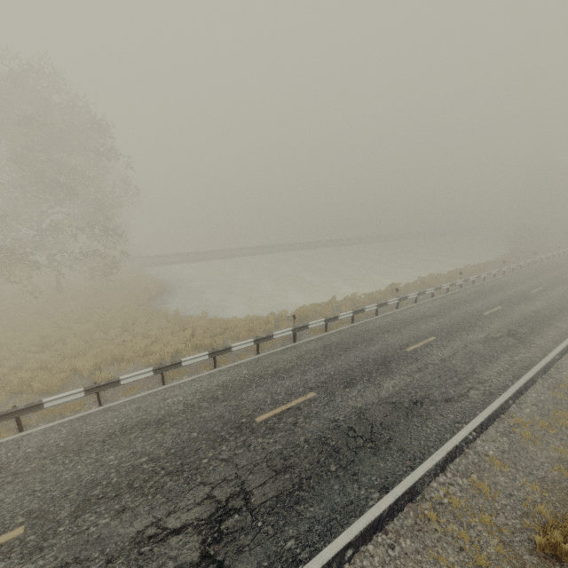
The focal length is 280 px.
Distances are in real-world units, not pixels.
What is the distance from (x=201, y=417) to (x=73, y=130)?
22238mm

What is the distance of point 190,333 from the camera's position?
48.3ft

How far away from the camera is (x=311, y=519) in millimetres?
5715

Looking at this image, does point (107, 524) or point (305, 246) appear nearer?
point (107, 524)

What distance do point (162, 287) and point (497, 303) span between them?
1024 inches

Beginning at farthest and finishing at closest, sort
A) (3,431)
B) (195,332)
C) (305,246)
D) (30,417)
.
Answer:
(305,246) > (195,332) > (30,417) > (3,431)

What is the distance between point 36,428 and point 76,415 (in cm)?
98

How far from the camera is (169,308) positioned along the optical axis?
2045cm

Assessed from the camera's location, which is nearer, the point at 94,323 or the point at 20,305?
the point at 94,323

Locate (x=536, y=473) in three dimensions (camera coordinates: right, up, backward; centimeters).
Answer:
(605, -454, -680)

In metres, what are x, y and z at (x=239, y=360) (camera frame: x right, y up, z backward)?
(-1.95, -3.33, -12.34)

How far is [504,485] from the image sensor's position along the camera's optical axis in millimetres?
6520

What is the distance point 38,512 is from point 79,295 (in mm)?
19615

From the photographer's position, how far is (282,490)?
6.29 meters

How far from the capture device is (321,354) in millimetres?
12219

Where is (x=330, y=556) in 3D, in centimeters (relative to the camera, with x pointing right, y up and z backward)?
(84, -493, -513)

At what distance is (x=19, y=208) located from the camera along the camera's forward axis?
22.7 meters

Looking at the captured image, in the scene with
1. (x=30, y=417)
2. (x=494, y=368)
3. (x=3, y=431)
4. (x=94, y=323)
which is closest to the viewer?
(x=3, y=431)

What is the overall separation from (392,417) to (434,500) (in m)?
2.35

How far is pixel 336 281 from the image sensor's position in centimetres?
2841

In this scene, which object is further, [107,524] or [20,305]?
[20,305]

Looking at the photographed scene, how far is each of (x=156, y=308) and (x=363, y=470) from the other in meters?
17.8
